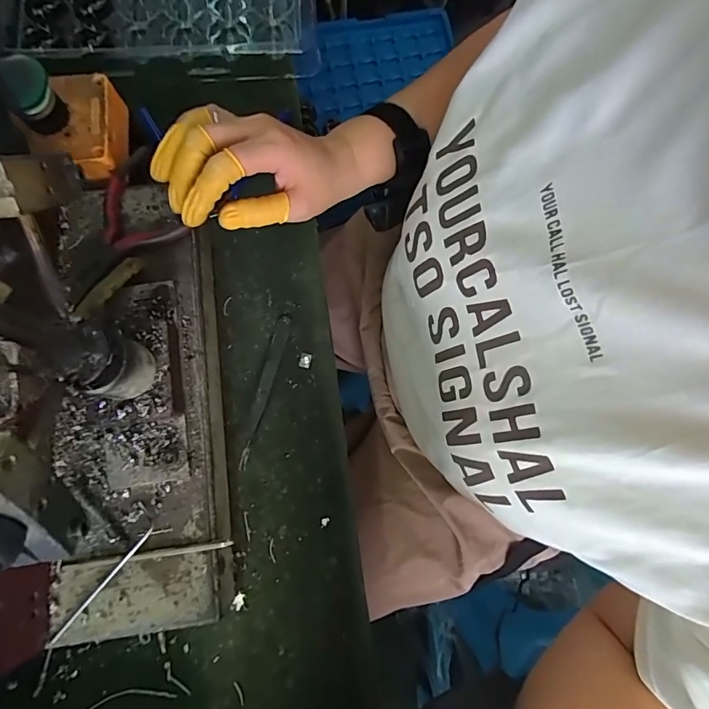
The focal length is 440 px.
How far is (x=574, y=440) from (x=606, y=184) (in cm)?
12.2

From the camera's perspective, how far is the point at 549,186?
0.227 m

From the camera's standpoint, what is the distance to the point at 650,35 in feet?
0.615

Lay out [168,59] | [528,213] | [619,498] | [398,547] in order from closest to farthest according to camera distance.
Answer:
[619,498] → [528,213] → [168,59] → [398,547]

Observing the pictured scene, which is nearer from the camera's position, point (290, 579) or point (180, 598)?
point (180, 598)

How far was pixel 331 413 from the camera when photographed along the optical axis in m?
0.345

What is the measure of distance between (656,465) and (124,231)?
34.4cm

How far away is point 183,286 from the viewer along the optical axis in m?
0.306

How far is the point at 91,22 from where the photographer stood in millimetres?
389

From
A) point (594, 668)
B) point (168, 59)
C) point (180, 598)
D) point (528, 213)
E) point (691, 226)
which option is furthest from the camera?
point (168, 59)

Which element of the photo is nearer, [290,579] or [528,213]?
[528,213]

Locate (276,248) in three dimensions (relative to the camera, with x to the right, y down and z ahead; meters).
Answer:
(-0.064, -0.088, 0.367)

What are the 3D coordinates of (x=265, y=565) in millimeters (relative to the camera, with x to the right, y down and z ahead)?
(-64, 152, 321)

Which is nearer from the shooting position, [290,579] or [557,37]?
[557,37]

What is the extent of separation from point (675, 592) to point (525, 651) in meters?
0.482

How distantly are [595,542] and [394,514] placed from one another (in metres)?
0.277

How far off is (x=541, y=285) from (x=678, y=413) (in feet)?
0.272

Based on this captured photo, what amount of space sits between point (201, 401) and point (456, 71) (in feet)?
1.101

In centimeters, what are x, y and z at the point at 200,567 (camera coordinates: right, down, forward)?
(-9.5, 13.1, 27.3)

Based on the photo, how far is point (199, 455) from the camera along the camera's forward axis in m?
0.286

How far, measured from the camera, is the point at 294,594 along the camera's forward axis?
0.318 metres

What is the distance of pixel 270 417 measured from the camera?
340mm

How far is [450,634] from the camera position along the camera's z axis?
750mm
